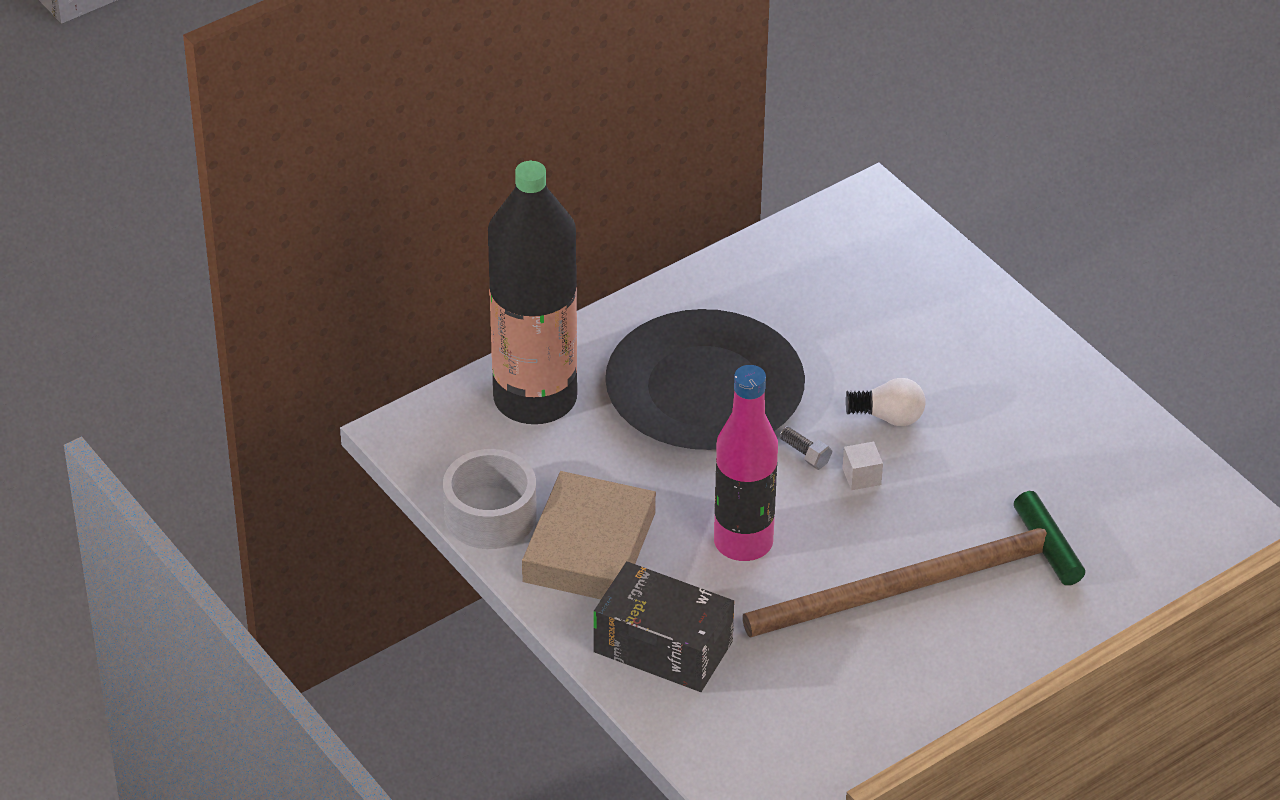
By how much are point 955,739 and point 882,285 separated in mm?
882

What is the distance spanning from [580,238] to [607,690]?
81.5 centimetres

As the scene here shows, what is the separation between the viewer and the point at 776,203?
16.137 feet

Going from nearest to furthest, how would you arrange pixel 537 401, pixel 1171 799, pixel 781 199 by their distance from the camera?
1. pixel 1171 799
2. pixel 537 401
3. pixel 781 199

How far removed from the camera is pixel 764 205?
4916 millimetres

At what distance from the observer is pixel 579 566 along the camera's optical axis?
349.4 cm

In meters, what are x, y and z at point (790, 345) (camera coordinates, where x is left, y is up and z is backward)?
(-0.159, 0.057, -3.742)

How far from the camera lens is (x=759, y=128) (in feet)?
13.696

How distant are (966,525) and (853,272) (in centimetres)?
38.5

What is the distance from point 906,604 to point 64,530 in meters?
1.385

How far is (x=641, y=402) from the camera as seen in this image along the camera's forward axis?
3689 millimetres

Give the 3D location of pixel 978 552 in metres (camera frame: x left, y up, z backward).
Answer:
(-0.336, -0.151, -3.522)

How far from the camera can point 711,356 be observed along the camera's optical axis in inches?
147.45

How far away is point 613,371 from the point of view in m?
3.714

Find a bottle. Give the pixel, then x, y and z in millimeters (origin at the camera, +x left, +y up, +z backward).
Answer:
(746, 472), at (-104, -70, -3455)

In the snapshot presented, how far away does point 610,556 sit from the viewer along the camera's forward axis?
3504 millimetres

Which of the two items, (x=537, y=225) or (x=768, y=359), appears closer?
(x=537, y=225)

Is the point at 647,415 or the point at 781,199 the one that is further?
the point at 781,199
